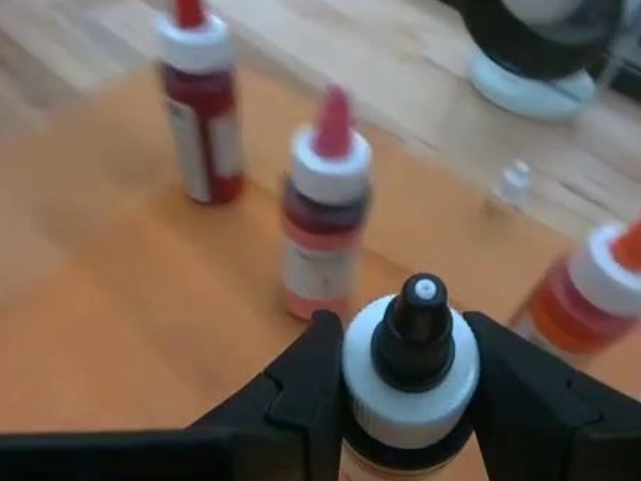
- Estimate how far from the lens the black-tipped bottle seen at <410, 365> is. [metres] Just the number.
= 0.078
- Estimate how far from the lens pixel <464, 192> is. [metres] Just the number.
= 0.298
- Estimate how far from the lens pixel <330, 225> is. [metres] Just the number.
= 0.168
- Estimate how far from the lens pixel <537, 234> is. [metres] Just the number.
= 0.279
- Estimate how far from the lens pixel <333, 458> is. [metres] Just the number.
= 0.081
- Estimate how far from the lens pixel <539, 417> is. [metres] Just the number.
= 0.064
